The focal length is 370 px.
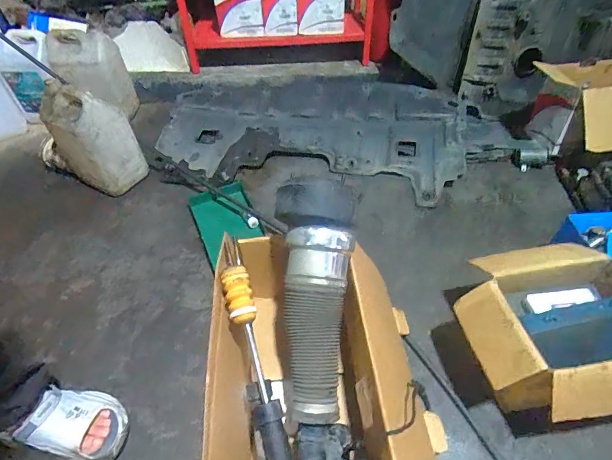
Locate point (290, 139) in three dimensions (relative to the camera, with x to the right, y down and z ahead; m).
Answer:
(-0.060, -0.347, 1.417)

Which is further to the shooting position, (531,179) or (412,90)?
(412,90)

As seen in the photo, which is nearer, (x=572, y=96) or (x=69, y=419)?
(x=69, y=419)

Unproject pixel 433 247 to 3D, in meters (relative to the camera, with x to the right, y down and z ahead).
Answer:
(0.383, 0.052, 1.107)

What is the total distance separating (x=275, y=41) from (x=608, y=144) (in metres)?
1.308

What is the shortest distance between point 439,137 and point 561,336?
0.858 metres

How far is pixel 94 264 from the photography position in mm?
1059

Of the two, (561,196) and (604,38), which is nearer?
(561,196)

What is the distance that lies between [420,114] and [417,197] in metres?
0.381

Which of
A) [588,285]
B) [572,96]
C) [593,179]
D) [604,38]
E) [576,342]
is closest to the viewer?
[576,342]

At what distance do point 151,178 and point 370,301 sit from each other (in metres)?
0.974

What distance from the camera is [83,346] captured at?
3.073 feet

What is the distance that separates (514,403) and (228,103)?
1.437m

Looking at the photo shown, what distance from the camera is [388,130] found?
1.368 meters

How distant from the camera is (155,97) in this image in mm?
1663

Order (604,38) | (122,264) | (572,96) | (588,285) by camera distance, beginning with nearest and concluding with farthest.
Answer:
(588,285), (122,264), (572,96), (604,38)

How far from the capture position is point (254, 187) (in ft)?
4.413

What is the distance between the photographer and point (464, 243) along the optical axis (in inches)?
43.43

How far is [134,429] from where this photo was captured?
787 millimetres

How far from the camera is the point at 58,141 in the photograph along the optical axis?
3.910 ft

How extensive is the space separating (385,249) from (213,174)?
0.665 m

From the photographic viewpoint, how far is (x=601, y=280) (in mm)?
786

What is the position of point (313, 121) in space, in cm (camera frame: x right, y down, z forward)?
(3.0, -43.4, 147.9)
